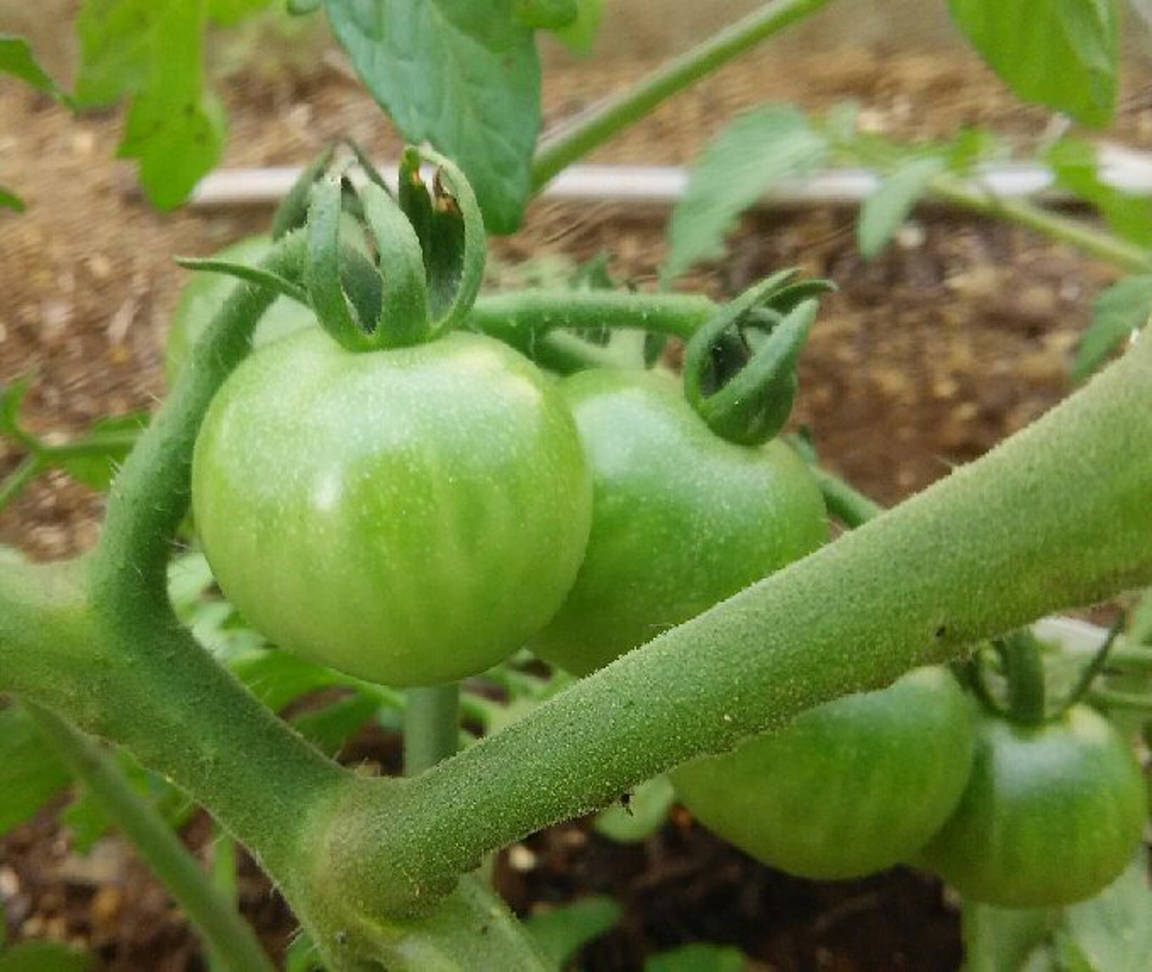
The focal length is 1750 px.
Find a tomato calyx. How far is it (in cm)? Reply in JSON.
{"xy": [402, 255], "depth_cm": 18.0}
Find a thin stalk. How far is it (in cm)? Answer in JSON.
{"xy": [430, 726], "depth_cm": 24.6}
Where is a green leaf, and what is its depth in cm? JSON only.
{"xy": [738, 178], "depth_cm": 35.4}
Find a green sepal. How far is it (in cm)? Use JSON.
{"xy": [445, 236], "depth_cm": 19.6}
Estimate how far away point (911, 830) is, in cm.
24.2
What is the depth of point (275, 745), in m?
0.20
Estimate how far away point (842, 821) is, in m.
0.24
